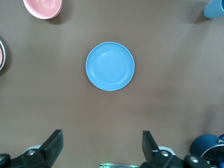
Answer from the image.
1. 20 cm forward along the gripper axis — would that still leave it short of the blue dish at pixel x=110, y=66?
Yes.
